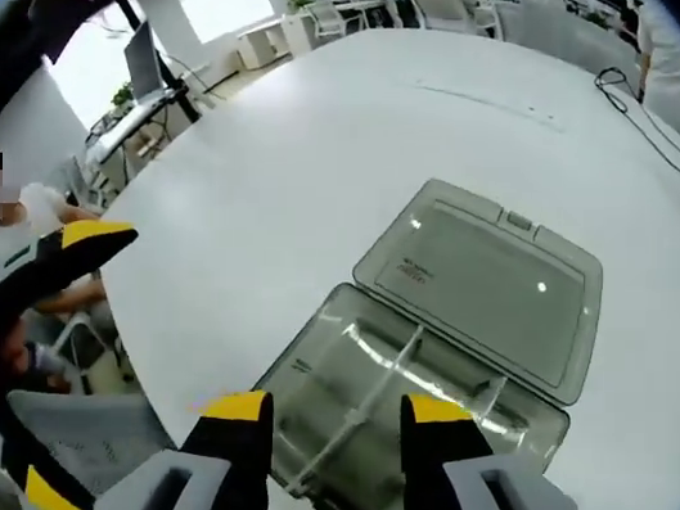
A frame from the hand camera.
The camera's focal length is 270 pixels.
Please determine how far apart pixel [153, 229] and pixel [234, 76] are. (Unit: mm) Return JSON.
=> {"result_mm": 4823}
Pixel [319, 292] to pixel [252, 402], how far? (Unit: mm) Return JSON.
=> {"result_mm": 127}
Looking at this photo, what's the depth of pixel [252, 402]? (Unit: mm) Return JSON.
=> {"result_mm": 89}
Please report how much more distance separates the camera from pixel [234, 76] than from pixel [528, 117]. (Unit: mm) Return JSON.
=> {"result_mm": 3426}
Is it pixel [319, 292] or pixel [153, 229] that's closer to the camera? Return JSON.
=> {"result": "pixel [319, 292]"}
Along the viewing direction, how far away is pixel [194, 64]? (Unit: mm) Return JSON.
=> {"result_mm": 3116}
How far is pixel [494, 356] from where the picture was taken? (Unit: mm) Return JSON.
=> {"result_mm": 129}
